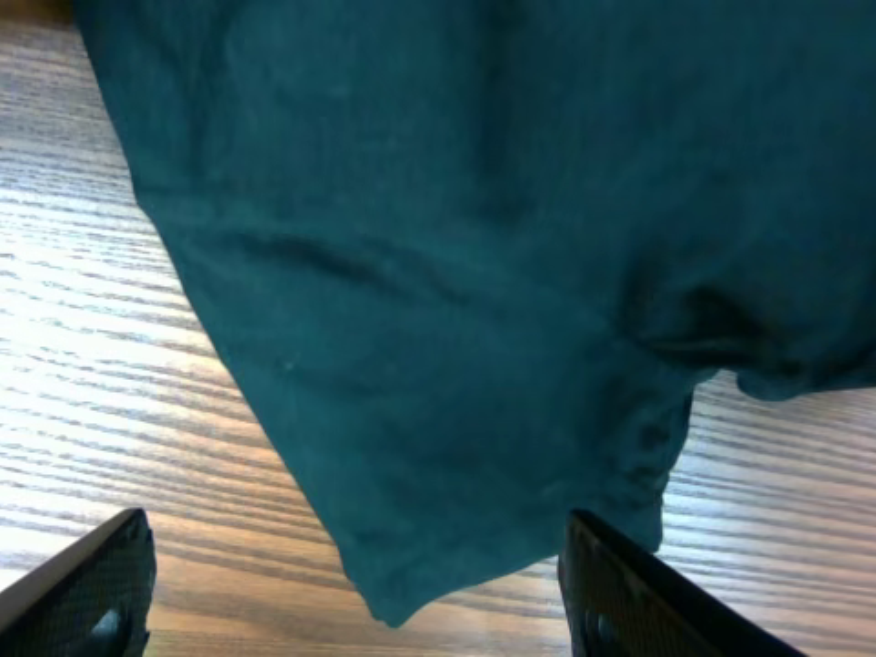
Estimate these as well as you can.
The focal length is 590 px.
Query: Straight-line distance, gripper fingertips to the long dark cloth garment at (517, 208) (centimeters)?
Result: around 11.0 cm
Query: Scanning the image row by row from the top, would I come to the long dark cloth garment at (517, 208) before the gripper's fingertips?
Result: yes
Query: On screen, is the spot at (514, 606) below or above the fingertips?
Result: below
